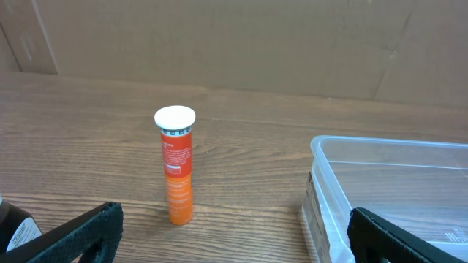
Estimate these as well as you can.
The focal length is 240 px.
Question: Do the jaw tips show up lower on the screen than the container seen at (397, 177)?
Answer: Yes

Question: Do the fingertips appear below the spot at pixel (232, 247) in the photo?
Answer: No

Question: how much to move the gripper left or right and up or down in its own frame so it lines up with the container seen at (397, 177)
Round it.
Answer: 20 cm to the right, 11 cm down

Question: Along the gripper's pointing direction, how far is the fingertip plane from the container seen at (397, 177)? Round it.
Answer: About 17 cm

